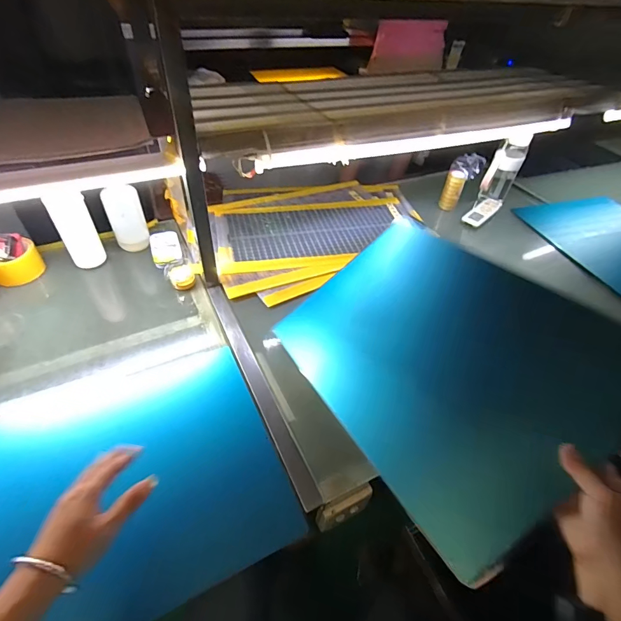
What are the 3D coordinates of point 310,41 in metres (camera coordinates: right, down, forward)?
(0.001, -1.252, 1.717)

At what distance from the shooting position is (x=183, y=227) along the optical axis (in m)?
0.96

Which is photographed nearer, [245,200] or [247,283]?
[247,283]

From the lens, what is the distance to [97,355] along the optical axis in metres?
0.67

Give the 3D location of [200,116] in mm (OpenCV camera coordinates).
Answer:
(-183, -324, 616)

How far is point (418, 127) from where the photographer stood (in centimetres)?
79.2

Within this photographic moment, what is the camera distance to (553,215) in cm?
110.7

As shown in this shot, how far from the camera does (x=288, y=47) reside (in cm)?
171.9

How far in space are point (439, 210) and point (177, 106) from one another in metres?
0.84

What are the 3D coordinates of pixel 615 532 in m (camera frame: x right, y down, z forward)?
(0.292, 0.213, 0.353)

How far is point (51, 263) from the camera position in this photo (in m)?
0.81

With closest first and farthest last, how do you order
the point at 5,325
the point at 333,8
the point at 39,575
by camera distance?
the point at 39,575, the point at 5,325, the point at 333,8

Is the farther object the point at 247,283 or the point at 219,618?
the point at 247,283

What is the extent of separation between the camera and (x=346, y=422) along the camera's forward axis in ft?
2.84

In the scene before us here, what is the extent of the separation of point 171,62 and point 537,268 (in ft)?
4.49

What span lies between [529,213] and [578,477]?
0.94m

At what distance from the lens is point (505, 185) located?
1.12 meters

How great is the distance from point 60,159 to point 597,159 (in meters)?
1.67

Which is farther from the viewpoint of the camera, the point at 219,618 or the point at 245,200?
the point at 245,200

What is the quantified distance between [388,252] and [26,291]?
30.51 inches

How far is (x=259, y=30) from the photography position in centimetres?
160.2

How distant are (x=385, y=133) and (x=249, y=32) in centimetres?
124.4

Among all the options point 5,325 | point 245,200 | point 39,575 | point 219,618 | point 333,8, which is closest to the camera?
point 39,575
